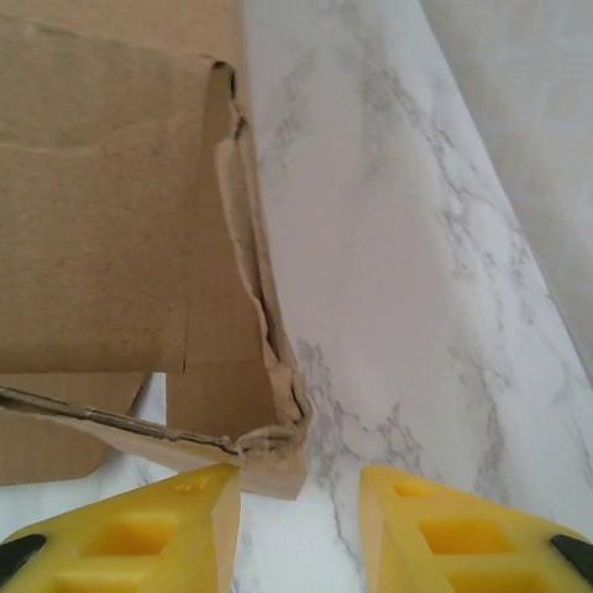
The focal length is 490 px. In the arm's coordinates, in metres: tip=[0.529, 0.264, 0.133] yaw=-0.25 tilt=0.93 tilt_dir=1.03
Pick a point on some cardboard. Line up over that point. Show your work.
Cardboard: pixel (87, 252)
Where the gripper would land: (196, 510)
Offset right in the picture ≈ -0.056 m
Offset up in the picture ≈ 0.089 m
Picture right, in the arm's axes = (cos(yaw), sin(yaw)) = (cos(-0.25), sin(-0.25)) = (0.969, -0.247)
Picture up, in the arm's axes = (-sin(yaw), cos(yaw)) = (0.247, 0.969)
Move = offset right × picture right + offset up × picture up = -0.056 × (0.969, -0.247) + 0.089 × (0.247, 0.969) = (-0.032, 0.100) m
New position = tip + move = (0.529, 0.264) + (-0.032, 0.100) = (0.497, 0.364) m
Length of the move = √((-0.032)² + 0.100²) = 0.105 m
Lined up already (within 0.02 m)? 0.105 ≥ 0.02, so no
